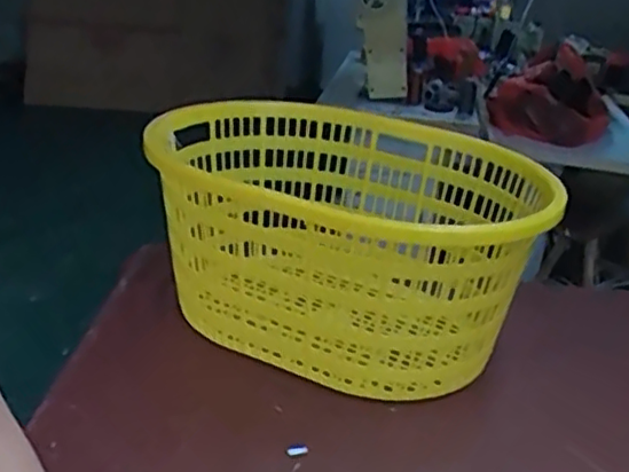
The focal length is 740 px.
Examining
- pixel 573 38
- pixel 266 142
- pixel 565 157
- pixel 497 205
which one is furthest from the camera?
pixel 573 38

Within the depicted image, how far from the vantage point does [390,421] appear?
0.97m

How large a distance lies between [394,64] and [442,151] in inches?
48.66

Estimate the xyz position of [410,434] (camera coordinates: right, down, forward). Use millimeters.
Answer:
(123, 253, 935)

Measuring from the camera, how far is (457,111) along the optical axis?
2.25 meters

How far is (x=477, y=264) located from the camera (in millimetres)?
946

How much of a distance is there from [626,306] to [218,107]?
0.75m

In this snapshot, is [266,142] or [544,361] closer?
[544,361]

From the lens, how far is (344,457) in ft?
2.98

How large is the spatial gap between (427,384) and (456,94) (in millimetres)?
1443

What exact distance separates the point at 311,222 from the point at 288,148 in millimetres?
487

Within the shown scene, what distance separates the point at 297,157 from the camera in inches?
53.90

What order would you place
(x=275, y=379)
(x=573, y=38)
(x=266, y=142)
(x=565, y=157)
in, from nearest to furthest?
(x=275, y=379), (x=266, y=142), (x=565, y=157), (x=573, y=38)

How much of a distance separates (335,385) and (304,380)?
4.6 centimetres

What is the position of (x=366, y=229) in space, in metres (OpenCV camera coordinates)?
(0.062, -0.008, 0.882)

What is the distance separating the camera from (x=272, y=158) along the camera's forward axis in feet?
4.46

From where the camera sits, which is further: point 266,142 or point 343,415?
point 266,142

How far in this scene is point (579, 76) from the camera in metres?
2.02

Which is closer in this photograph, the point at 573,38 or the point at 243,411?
the point at 243,411

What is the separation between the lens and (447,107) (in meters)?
2.32

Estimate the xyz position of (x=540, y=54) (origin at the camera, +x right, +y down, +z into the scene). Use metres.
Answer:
(0.851, -0.685, 2.748)

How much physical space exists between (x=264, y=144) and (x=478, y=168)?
398 millimetres

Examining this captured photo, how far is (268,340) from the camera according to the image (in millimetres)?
1049
